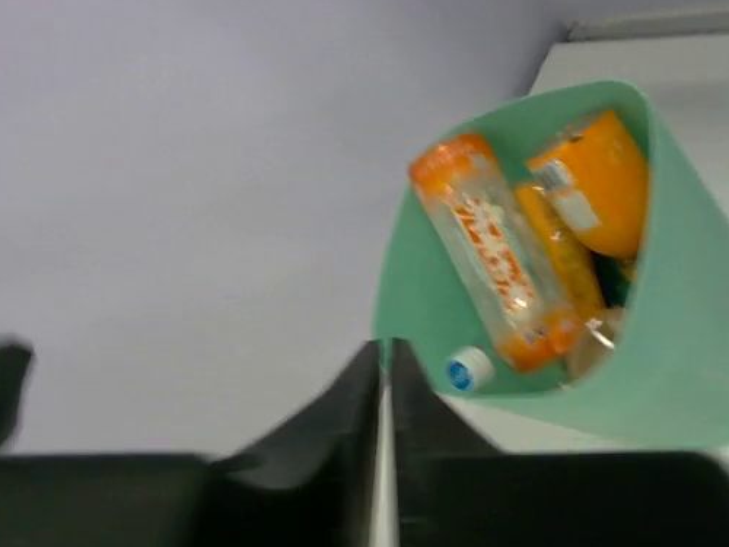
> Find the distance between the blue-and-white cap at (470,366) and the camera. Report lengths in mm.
It's about 408 mm away.
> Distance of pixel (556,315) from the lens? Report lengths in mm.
Roughly 382 mm.
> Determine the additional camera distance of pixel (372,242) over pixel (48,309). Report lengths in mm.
Estimated 164 mm.
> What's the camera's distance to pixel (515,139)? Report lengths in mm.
It's roughly 435 mm from the lens.
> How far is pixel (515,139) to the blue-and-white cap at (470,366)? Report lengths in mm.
~176 mm
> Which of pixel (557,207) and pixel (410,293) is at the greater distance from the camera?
Pixel (410,293) is further away.
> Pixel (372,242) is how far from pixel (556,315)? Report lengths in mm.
Around 380 mm, point to point.
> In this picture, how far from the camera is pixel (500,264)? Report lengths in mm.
Maybe 388 mm.
